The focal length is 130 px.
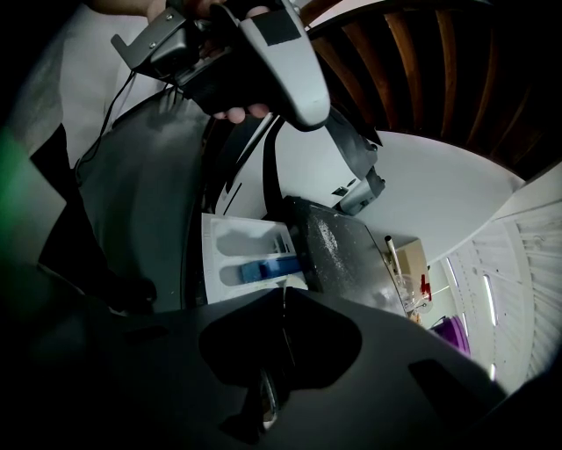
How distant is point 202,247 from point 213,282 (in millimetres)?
45

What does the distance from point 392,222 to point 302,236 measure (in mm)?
1473

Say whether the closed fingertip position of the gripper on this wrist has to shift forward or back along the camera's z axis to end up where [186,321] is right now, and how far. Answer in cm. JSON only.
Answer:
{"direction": "back", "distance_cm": 6.2}

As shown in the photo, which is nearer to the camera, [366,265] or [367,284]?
[367,284]

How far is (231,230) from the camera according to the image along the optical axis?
19.9 centimetres

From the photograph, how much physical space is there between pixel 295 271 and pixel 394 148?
1.743 m

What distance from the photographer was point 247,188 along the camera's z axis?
0.576 meters

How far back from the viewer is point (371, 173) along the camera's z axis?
892 millimetres

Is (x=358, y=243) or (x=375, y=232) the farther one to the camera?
(x=375, y=232)

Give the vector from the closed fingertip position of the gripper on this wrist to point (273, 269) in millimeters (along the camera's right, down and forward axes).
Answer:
(-11, 23, 105)

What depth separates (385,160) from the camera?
3.956 feet

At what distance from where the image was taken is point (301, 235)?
0.213 metres

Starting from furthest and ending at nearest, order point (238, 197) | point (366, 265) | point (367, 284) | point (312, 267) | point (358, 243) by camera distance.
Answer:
point (238, 197) > point (358, 243) > point (366, 265) > point (367, 284) > point (312, 267)

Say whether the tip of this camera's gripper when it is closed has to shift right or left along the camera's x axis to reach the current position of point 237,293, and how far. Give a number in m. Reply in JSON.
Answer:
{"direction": "left", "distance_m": 0.051}

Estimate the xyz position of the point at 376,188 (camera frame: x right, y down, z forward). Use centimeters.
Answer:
(75.3, -28.8, 95.0)

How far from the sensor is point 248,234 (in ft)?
0.735

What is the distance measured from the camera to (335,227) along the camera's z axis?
0.313 metres

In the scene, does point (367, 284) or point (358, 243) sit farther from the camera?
point (358, 243)

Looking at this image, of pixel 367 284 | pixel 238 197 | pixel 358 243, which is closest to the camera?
pixel 367 284

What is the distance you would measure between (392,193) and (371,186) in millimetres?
529

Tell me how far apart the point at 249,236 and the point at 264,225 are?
3.4cm

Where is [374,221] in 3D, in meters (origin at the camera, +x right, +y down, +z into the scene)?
(1.004, -0.028, 1.324)

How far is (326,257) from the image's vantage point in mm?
214

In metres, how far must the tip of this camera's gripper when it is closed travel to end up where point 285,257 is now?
0.132

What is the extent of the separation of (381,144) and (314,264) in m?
0.599

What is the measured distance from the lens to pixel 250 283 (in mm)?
166

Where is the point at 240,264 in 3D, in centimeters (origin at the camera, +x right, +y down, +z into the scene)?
(-6.6, 6.1, 18.9)
